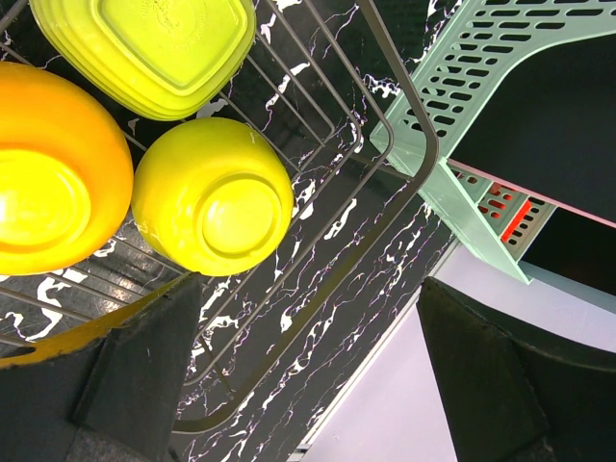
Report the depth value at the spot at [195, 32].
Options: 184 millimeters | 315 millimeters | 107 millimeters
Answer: 184 millimeters
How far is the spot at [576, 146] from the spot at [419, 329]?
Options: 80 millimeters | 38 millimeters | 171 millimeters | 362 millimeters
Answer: 362 millimeters
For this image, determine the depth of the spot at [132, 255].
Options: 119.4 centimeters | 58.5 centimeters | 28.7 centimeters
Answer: 28.7 centimeters
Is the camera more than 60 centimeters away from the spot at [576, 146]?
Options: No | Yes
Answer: No
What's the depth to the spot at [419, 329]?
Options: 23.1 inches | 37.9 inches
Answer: 23.1 inches
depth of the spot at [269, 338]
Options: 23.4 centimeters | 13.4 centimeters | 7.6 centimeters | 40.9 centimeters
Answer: 40.9 centimeters
